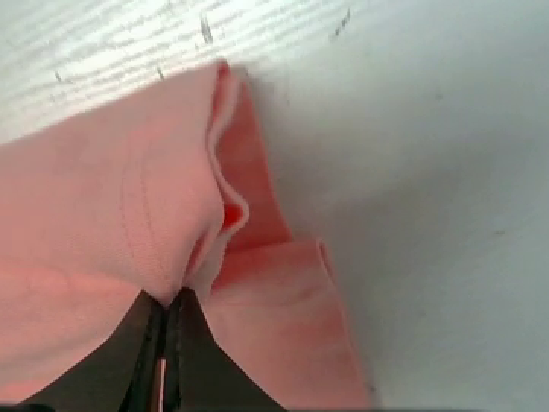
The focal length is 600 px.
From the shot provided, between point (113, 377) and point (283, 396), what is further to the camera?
point (283, 396)

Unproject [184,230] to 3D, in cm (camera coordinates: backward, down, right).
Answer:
(-17.5, 0.7, -2.7)

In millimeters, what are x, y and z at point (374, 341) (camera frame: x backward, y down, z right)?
(-233, 52, 38)

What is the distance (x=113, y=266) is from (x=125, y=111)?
57 mm

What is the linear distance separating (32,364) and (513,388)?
7.56 inches

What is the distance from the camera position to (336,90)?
21.2cm

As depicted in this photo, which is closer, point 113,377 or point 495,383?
point 113,377

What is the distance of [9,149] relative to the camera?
22.3 cm

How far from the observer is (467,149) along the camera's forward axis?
0.215 metres

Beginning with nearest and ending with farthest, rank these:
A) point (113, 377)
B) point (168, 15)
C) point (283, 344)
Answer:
1. point (113, 377)
2. point (168, 15)
3. point (283, 344)

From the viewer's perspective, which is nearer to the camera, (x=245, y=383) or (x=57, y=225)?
(x=245, y=383)

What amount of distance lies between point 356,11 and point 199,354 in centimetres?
14.6

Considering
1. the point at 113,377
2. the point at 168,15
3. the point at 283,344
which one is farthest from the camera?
the point at 283,344

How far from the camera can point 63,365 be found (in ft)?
0.778

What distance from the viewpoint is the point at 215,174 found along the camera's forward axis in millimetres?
186

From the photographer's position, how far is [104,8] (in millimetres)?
209

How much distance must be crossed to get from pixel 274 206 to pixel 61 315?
0.097m

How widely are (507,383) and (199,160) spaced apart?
14.5 centimetres

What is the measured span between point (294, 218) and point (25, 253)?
0.347 feet

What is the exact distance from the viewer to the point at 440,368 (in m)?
0.234

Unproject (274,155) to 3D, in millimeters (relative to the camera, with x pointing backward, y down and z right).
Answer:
(-219, -18, -1)

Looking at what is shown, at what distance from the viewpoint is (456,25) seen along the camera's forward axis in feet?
0.675

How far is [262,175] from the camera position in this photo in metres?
0.217
